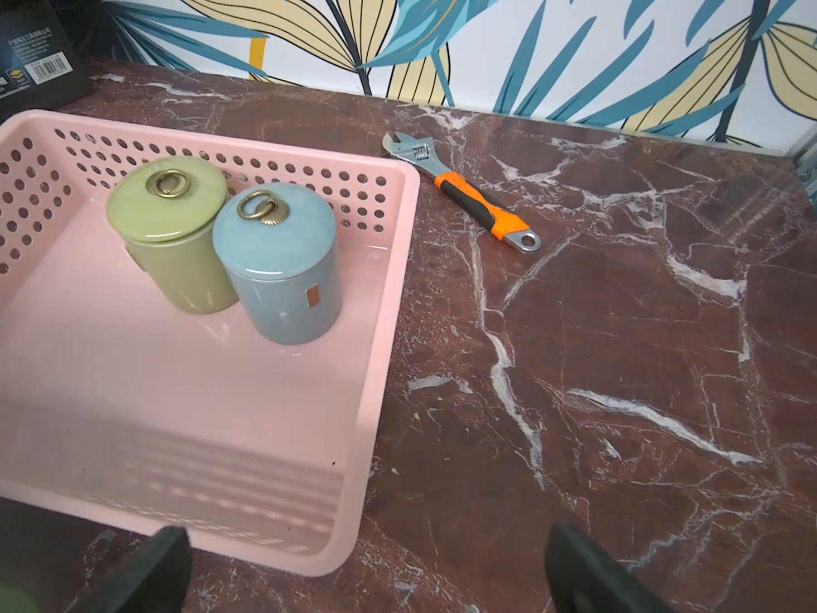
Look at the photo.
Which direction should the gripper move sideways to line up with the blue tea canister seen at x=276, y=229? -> left
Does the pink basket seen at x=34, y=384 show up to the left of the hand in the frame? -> Yes.
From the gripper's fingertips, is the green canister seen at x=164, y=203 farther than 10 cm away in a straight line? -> Yes.
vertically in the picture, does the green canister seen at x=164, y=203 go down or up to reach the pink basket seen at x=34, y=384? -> down
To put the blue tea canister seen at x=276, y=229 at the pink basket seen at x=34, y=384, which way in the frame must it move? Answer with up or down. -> down
